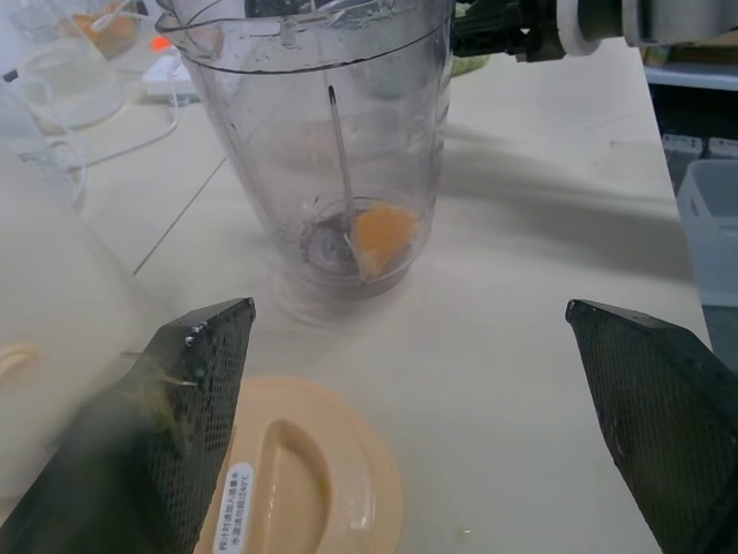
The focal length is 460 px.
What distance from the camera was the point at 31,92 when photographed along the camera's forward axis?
470 millimetres

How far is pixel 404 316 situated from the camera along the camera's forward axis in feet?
0.92

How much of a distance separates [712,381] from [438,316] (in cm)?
21.5

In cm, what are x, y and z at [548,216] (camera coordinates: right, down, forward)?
(12.9, -4.7, 32.5)

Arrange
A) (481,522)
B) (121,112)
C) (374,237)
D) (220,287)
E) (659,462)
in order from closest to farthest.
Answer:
1. (659,462)
2. (481,522)
3. (374,237)
4. (220,287)
5. (121,112)

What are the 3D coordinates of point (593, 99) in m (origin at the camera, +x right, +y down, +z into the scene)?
(0.218, -0.176, 0.434)

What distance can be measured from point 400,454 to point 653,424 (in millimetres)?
165

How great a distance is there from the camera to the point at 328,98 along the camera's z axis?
0.550ft

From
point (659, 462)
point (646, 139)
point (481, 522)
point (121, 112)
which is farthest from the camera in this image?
point (121, 112)

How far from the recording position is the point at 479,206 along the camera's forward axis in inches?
13.37

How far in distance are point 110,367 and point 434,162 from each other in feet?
0.65

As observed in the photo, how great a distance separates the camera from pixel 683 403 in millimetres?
64

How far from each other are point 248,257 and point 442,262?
13.9cm

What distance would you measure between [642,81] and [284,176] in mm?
440

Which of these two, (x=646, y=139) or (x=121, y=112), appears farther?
(x=121, y=112)

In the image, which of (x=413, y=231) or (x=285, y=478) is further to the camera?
(x=413, y=231)

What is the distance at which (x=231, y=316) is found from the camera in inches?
3.45

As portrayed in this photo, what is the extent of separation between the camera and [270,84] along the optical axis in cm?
16.2

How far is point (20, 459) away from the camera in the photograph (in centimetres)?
20.8

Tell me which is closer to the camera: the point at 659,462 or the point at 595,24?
the point at 659,462

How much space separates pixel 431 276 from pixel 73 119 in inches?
16.96

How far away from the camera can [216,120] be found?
0.19 m

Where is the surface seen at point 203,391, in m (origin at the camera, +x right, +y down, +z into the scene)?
(-0.025, 0.017, 0.070)
